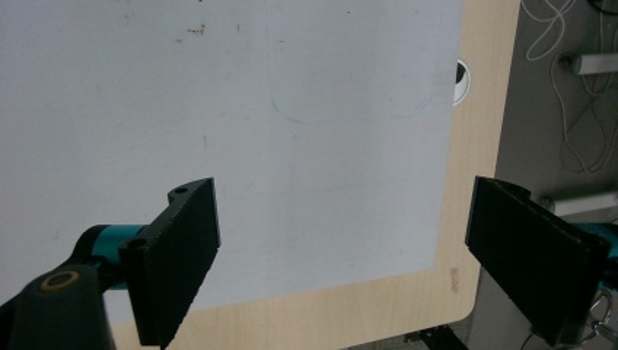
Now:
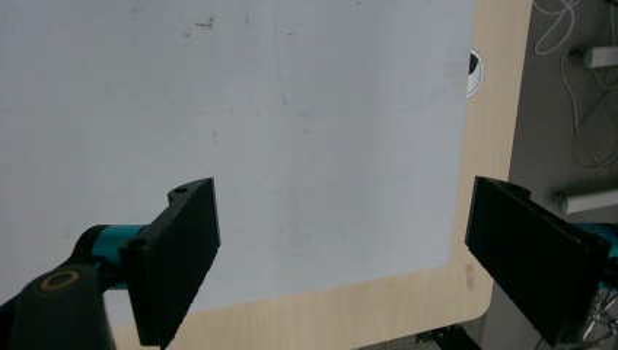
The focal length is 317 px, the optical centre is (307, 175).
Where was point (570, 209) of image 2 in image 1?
[558, 212]
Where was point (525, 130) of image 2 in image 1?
[515, 134]
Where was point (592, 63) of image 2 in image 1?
[581, 70]
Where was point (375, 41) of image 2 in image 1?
[364, 50]
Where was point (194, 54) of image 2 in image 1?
[186, 60]
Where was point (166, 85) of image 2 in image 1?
[158, 89]
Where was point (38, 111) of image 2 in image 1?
[29, 113]
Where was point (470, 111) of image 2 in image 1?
[456, 119]
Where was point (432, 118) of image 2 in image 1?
[419, 126]
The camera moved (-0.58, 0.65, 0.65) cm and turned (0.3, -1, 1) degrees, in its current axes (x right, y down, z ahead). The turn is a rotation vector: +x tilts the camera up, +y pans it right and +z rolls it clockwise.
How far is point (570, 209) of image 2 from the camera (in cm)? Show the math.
Same point in image 1: (558, 212)
Lens distortion: small
With the camera's turn undone = (558, 212) rotated by (-0.3, 1, -1) degrees = (568, 210)
Disparity in x = 568 - 570 = -2 px, too small to triangulate
Estimated depth ≈ 124.0 cm
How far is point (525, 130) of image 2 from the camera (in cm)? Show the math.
Same point in image 1: (515, 134)
Lens distortion: small
With the camera's turn undone = (515, 134) rotated by (-0.3, 1, -1) degrees = (522, 132)
Disparity in x = 522 - 525 = -3 px, too small to triangulate
Estimated depth ≈ 117.0 cm
